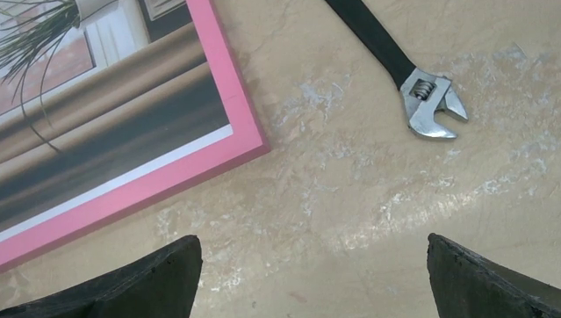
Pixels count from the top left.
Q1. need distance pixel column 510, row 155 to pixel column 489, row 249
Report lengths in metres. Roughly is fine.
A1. 0.07 metres

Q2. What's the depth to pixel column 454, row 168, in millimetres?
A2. 283 millimetres

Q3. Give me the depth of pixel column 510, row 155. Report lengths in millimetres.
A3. 273 millimetres

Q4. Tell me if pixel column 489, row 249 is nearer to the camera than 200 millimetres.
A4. no

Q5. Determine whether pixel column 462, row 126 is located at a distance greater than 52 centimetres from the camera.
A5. no

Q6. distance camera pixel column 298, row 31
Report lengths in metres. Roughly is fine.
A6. 0.35 metres

